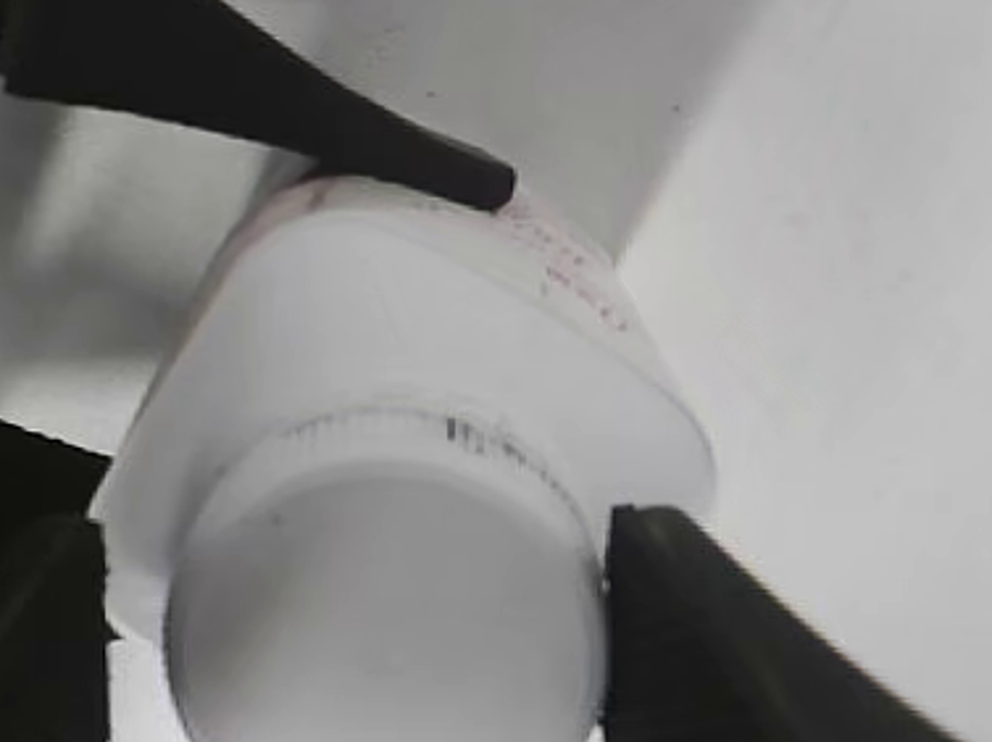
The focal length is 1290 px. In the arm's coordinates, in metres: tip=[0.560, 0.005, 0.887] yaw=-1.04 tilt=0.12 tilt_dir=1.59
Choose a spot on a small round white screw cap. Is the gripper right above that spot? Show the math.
Small round white screw cap: pixel (388, 667)
Going straight down, the gripper lands at: (356, 610)
Error right in the image ≈ 0.004 m
Error up in the image ≈ 0.000 m
Image right, in the arm's axes = (cos(yaw), sin(yaw)) = (cos(-1.04), sin(-1.04)) = (0.506, -0.862)
Image up, in the arm's axes = (-sin(yaw), cos(yaw)) = (0.862, 0.506)
Move = error right × image right + error up × image up = 0.004 × (0.506, -0.862) + 0.000 × (0.862, 0.506) = (0.002, -0.003) m
New position = tip + move = (0.560, 0.005) + (0.002, -0.003) = (0.562, 0.002) m
Distance to move = √(0.002² + (-0.003)²) = 0.004 m
Lined up (within 0.02 m)? 0.004 < 0.02, so yes
